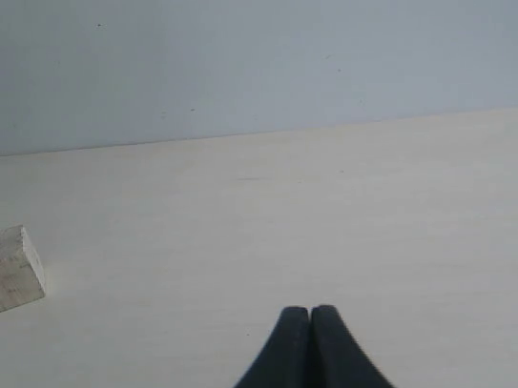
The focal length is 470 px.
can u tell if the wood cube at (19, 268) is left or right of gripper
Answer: Left!
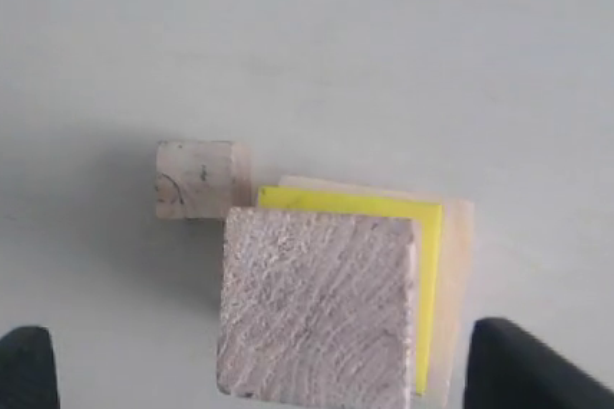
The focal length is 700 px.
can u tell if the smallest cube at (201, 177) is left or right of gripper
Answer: Left!
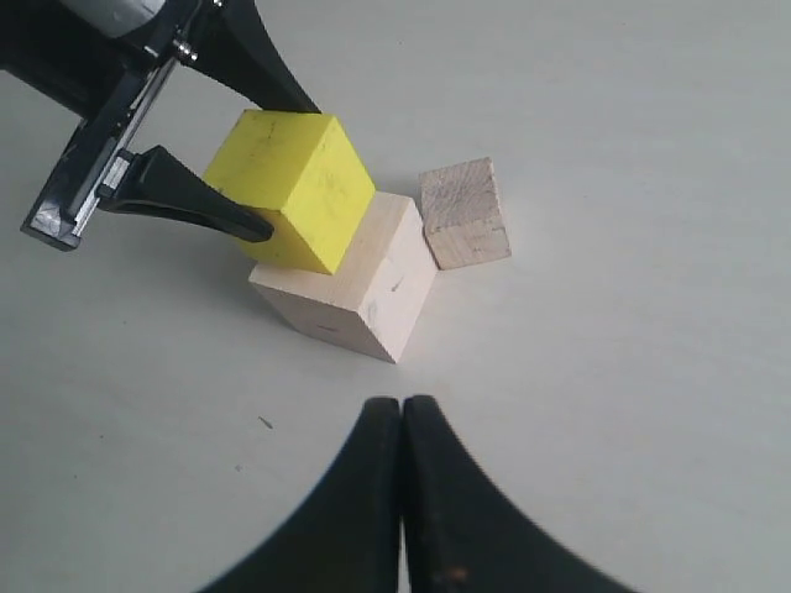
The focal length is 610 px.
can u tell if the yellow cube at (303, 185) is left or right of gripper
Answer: Left!
